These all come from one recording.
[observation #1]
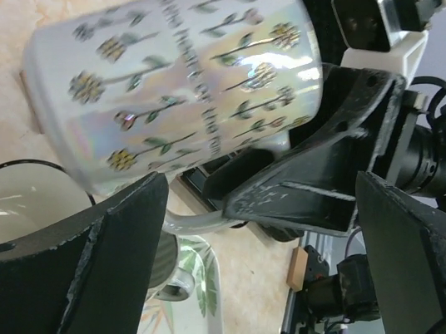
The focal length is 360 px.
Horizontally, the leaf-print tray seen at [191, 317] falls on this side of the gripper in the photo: left
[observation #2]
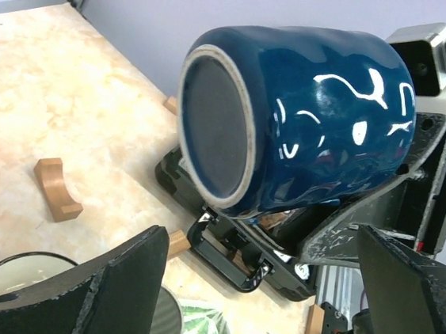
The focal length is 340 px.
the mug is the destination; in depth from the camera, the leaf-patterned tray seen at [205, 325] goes closer
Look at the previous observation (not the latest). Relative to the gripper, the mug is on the left.
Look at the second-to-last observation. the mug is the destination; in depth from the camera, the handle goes closer
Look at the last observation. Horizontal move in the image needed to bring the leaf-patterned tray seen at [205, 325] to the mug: right.
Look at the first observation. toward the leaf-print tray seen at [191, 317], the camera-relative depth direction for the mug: farther
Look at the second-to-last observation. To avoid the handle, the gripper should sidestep right.
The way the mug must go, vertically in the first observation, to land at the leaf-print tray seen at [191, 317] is down.
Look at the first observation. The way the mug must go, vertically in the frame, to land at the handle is down.
